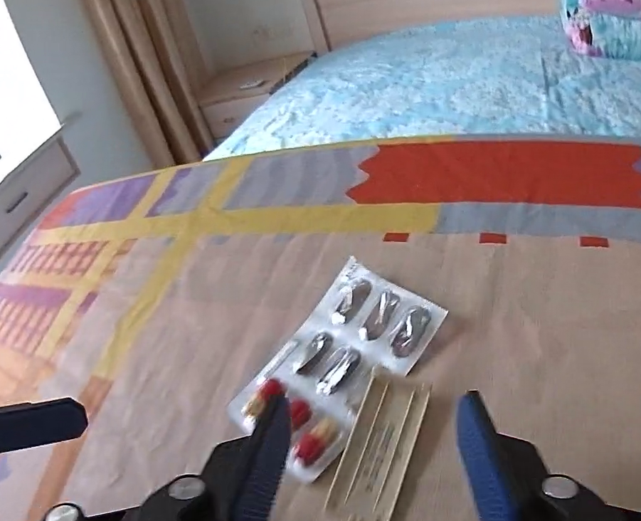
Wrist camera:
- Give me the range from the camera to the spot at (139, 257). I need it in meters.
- 0.303 m
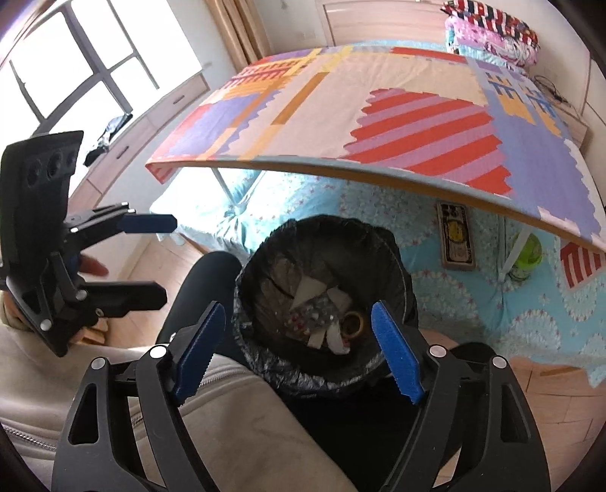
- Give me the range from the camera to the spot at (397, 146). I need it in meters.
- 0.208 m
